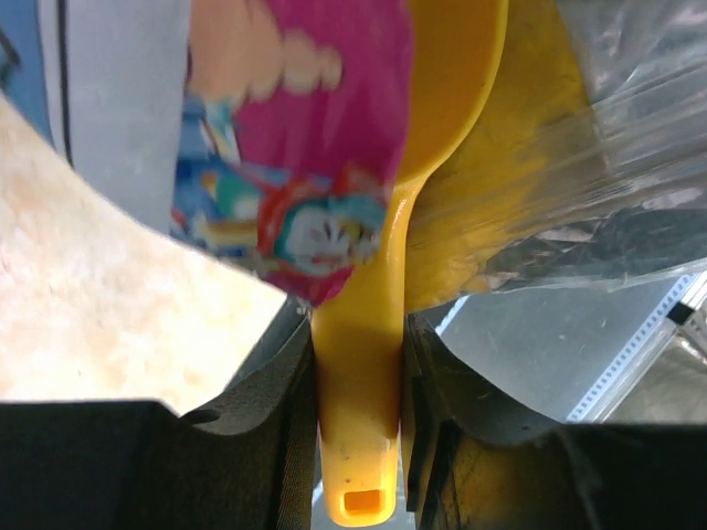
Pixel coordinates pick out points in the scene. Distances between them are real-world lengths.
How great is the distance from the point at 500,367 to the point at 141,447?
54.2cm

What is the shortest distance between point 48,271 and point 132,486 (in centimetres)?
29.5

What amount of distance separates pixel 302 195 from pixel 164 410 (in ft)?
0.158

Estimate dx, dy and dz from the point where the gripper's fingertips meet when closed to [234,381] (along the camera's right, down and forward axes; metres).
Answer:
(-0.097, 0.072, 0.228)

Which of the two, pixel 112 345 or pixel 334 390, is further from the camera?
pixel 112 345

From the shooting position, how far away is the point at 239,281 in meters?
0.338

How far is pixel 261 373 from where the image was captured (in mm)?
98

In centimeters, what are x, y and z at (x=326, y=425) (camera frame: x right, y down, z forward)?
(-0.7, 4.1, 12.2)

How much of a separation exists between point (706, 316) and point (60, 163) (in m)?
0.855

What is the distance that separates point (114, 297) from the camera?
0.303 m

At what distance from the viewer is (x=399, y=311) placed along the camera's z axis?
0.116 m

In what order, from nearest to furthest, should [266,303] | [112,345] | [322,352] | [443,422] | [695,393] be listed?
[443,422] < [322,352] < [112,345] < [266,303] < [695,393]

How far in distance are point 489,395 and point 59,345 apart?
0.298m

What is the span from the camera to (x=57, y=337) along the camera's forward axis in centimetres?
29.8

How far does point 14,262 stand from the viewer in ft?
0.878

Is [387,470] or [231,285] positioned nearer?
[387,470]

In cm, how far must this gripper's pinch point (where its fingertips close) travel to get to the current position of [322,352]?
3.7

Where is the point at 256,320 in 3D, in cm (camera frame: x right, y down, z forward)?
(-7.2, 4.2, 36.1)

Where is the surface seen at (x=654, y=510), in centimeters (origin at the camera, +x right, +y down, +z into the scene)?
(1.9, 1.6, 3.0)

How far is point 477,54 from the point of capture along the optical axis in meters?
0.092

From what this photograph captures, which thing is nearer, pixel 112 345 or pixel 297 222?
pixel 297 222

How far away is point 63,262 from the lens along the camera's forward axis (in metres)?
0.279

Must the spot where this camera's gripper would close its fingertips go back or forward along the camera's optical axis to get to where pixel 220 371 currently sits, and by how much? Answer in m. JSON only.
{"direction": "forward", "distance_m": 0.218}

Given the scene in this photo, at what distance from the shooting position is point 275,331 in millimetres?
374

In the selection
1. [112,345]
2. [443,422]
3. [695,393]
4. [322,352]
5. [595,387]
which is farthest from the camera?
[695,393]

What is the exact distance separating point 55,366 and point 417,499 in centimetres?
29.0

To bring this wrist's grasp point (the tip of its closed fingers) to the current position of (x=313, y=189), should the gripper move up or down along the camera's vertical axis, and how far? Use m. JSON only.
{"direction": "up", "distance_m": 0.032}
